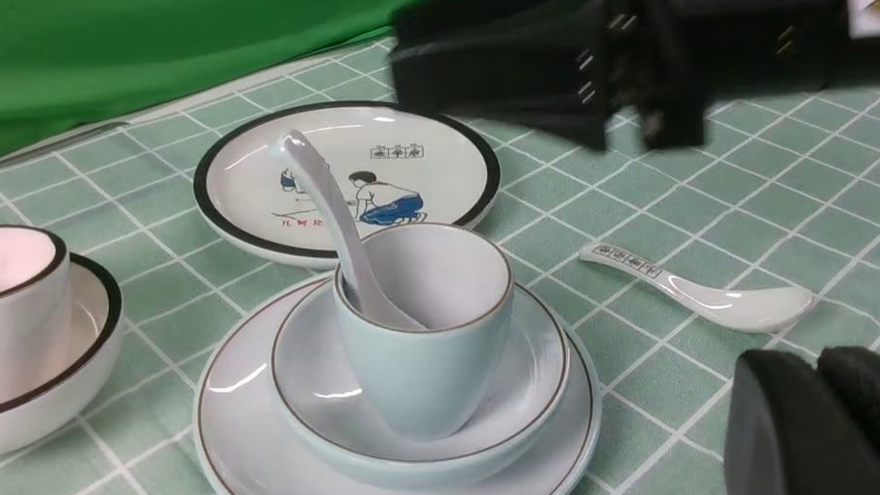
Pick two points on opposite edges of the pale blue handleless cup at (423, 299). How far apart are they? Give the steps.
Physical size ≈ 9.4 cm
Opposite edges: (423, 223), (423, 440)
Size in pixels = 440 - 223 = 217 px
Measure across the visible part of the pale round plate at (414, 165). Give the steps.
Physical size ≈ 19.1 cm
Opposite edges: (206, 218), (481, 138)
Size in pixels = sqrt((481 - 206)^2 + (218 - 138)^2) = 286 px
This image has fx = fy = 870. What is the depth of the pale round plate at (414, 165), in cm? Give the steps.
Depth = focal length * physical size / size in pixels = 870 * 19.1 / 286 = 58.1 cm
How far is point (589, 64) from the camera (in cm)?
27.0
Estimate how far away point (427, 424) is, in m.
0.371
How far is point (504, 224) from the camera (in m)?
0.547
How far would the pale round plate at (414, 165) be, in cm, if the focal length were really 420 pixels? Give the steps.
Depth = focal length * physical size / size in pixels = 420 * 19.1 / 286 = 28.0 cm
